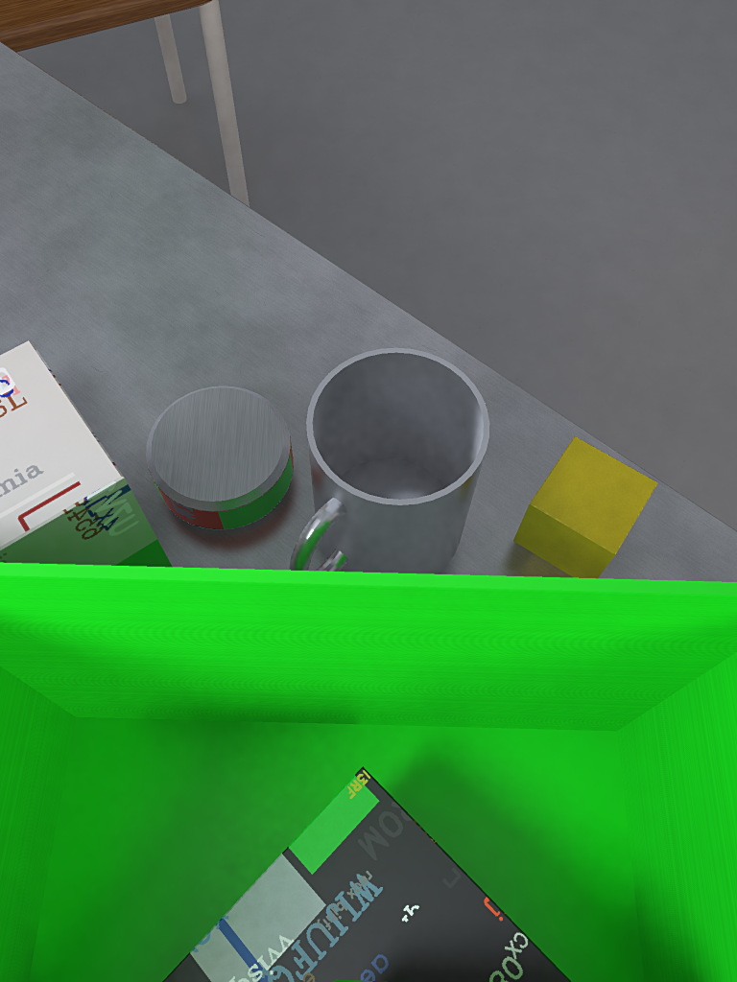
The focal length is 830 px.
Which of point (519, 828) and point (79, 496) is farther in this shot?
point (519, 828)

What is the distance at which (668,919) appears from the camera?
1.200ft

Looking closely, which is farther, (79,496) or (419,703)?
(419,703)

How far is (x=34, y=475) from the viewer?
30.1 centimetres

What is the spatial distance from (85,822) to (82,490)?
0.213m

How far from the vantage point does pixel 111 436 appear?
0.526m

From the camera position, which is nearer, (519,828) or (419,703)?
(419,703)

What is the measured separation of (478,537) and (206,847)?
227mm

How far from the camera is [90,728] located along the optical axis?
0.442m

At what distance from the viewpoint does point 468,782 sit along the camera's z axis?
1.420ft

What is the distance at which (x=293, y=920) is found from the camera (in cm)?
35.4

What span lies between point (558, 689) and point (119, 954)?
0.246 metres

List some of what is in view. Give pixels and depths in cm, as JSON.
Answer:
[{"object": "mug", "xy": [392, 453], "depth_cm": 51.1}]

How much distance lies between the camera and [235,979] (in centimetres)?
34.7

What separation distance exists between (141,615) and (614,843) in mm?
281

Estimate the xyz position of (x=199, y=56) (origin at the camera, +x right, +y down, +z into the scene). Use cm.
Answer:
(-34.8, -89.5, 170.1)

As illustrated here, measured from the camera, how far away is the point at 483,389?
0.547m

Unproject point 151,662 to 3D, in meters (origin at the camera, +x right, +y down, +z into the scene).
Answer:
(-0.089, 0.070, 0.338)
